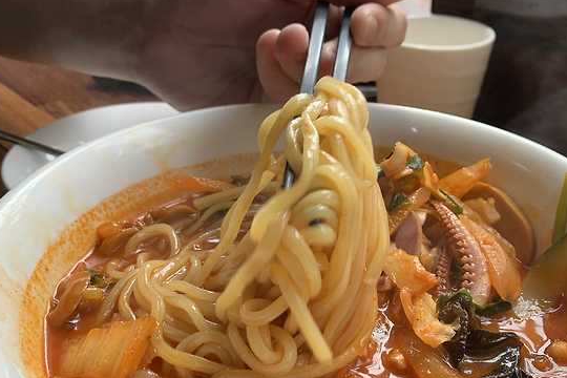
Distance of the metal chopsticks at [317, 53] from the lens? Roughly is fine. 37 centimetres
what's the real distance the white plate at [76, 135] to the metal chopsticks at [317, 53]
Roughly is fine. 15 centimetres
the white ceramic cup at [438, 65], width
Roughly is fine. 7 centimetres
